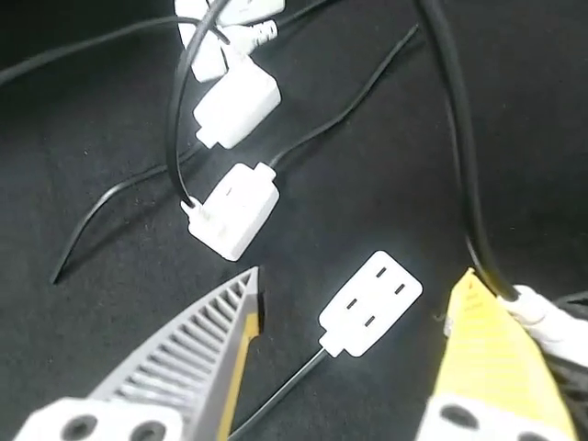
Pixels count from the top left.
the white outlet socket near column 369, row 290 - width: 0.030 m
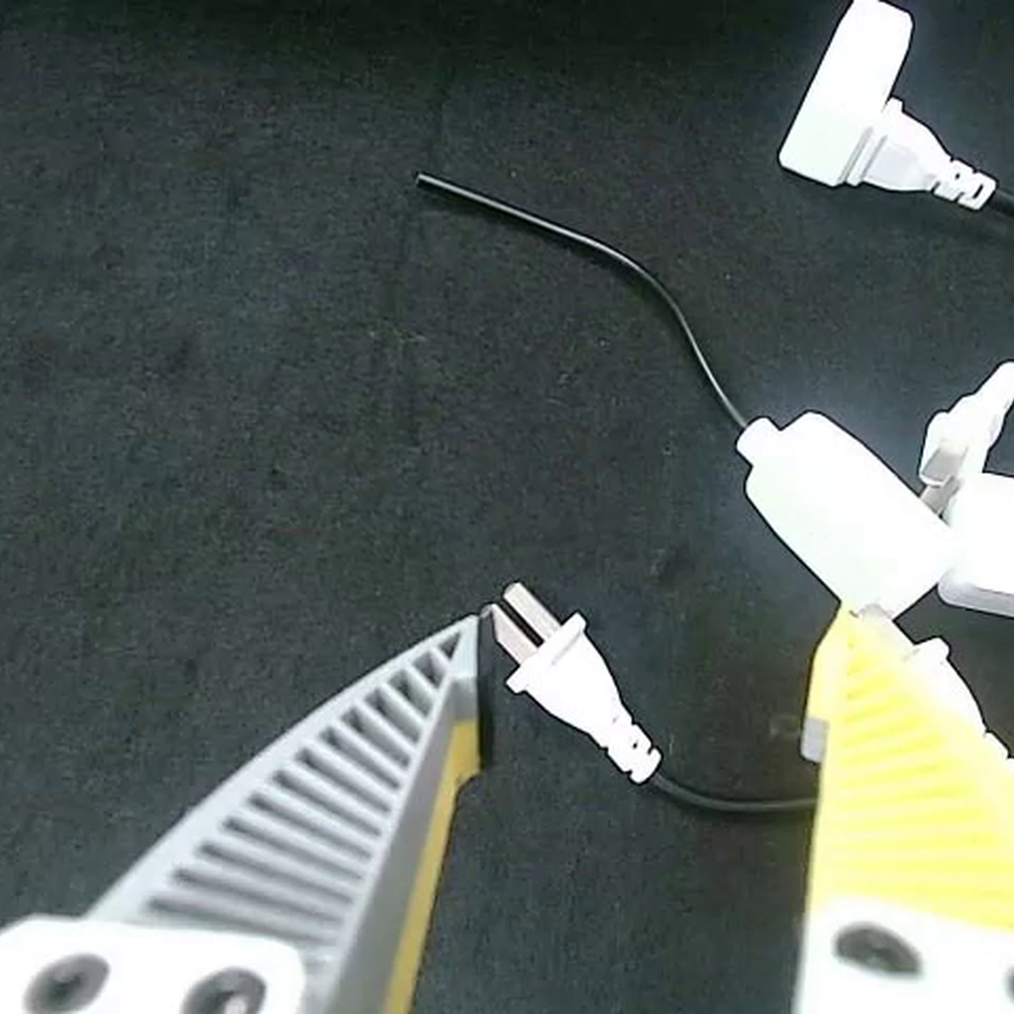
the bulkier white plug near column 839, row 510 - width: 0.031 m
